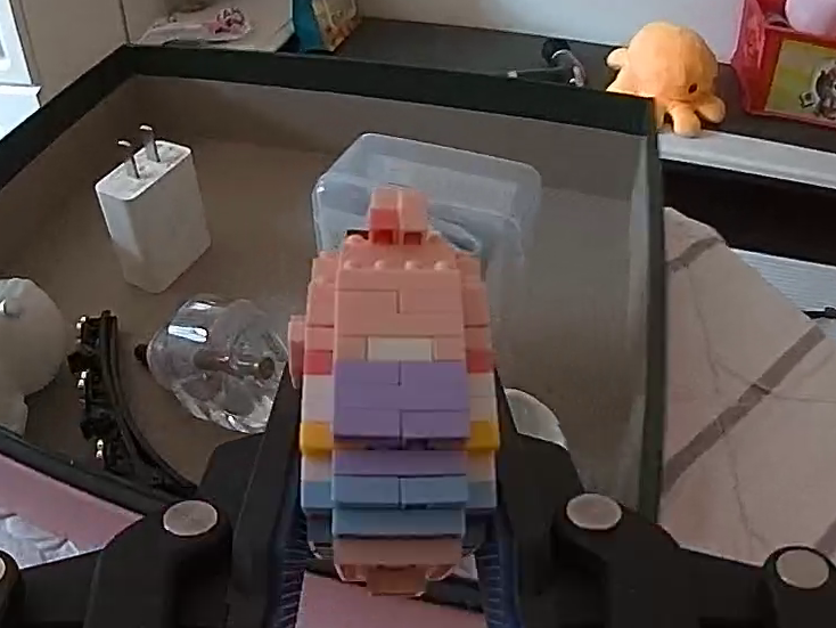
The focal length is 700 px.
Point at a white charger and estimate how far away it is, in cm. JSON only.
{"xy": [154, 213], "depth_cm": 26.7}
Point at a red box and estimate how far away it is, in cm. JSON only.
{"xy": [793, 74], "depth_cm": 98.0}
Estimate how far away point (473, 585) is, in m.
0.131
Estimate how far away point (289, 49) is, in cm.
123.8
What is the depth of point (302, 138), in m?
0.360
